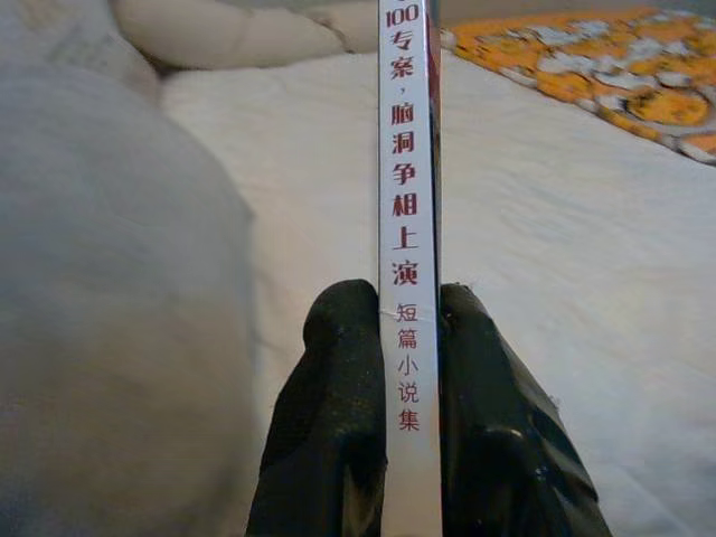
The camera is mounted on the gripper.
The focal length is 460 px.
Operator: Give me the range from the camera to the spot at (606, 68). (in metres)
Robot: about 0.927 metres
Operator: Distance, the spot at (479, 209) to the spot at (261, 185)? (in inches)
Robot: about 11.0 inches
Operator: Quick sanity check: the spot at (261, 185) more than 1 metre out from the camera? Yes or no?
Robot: no
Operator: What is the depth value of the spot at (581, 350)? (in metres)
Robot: about 0.368 metres
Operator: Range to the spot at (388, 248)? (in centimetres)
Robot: about 8.1 centimetres
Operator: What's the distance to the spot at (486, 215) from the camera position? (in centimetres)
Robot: about 53.0 centimetres
